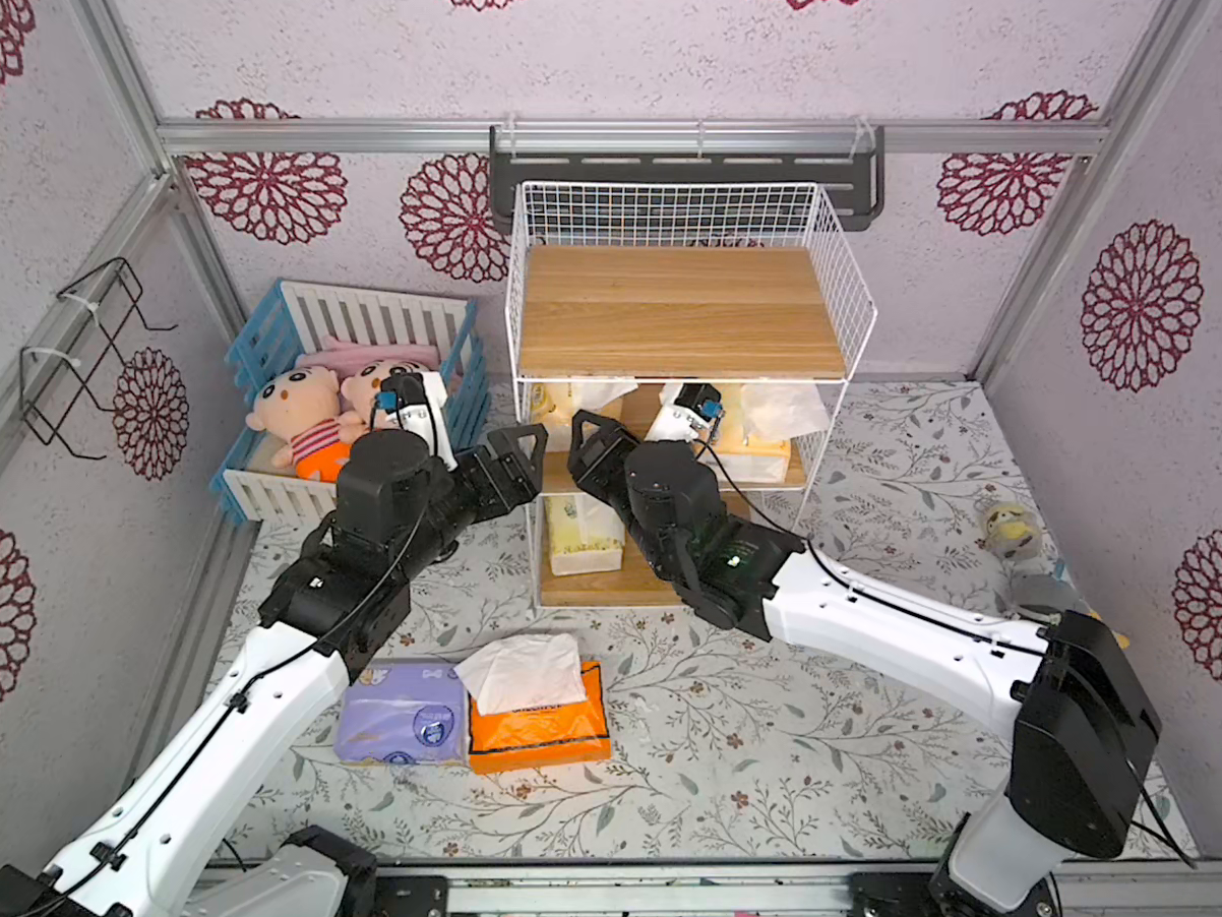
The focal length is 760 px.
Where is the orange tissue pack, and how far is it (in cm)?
(537, 704), 82.0 cm
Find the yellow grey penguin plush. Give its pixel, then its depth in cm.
(1013, 530), 99.7 cm
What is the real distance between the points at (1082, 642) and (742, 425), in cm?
36.7
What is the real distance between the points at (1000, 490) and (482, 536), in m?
0.753
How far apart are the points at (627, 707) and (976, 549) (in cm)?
53.1
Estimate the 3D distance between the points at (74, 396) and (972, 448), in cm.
117.7
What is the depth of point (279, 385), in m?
1.031
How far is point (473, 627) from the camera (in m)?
0.965
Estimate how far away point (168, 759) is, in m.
0.444
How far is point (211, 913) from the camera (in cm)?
51.2
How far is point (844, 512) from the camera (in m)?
1.082
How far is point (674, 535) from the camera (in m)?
0.596
